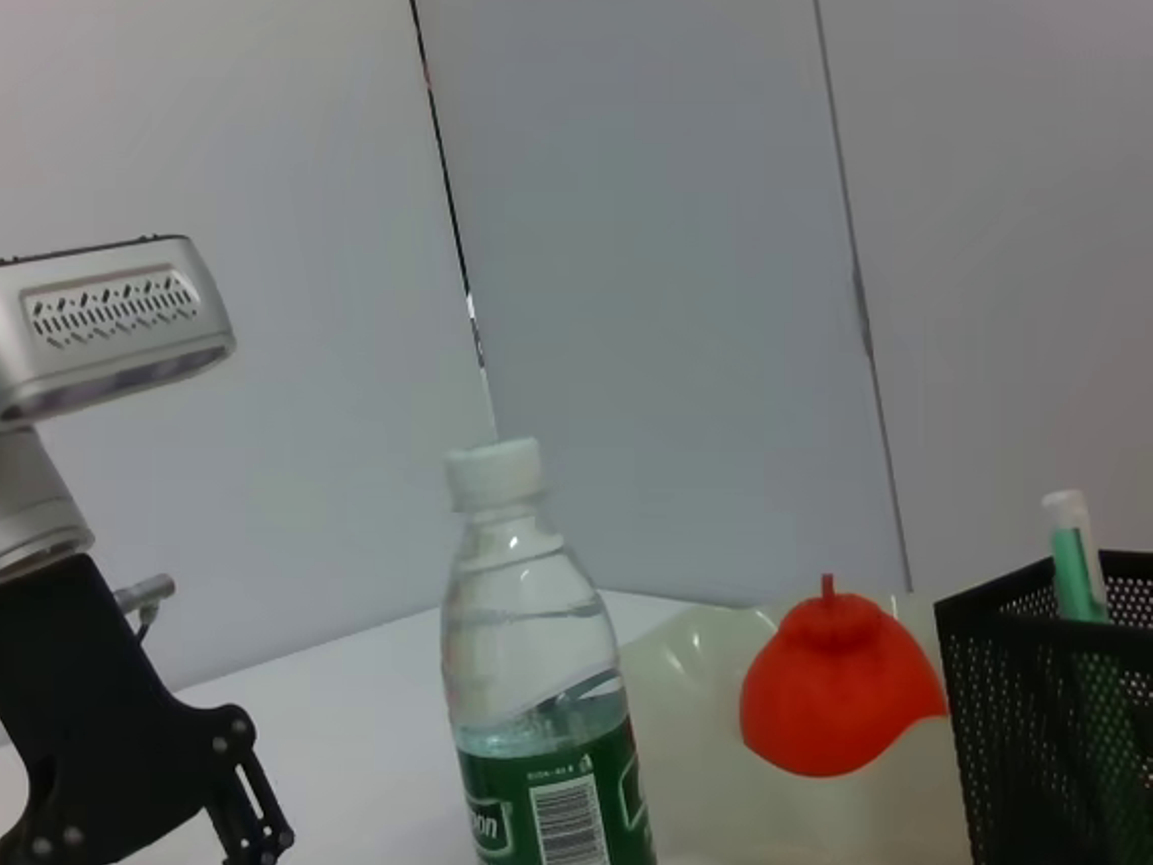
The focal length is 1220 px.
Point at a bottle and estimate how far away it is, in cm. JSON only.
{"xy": [535, 699], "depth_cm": 38.6}
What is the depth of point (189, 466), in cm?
89.6
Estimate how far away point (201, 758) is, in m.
0.370
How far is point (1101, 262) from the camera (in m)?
0.573
